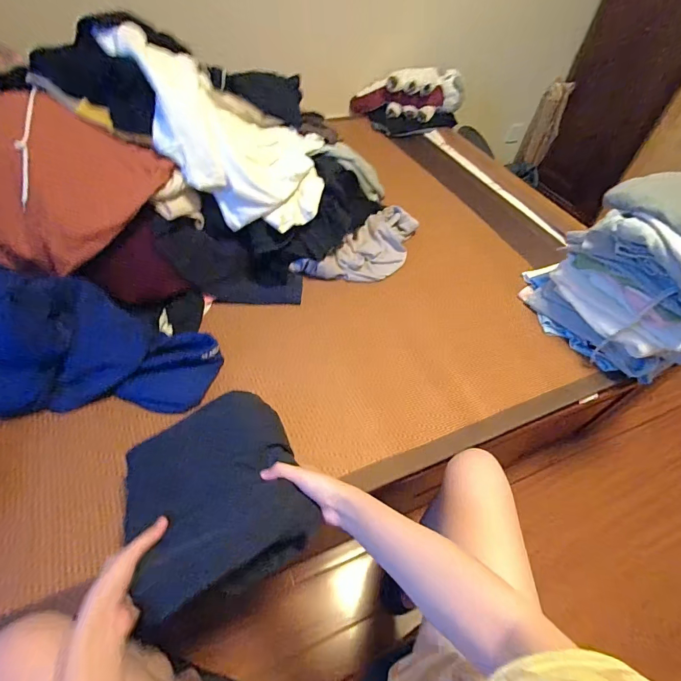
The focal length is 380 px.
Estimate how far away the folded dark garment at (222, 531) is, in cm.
52.1
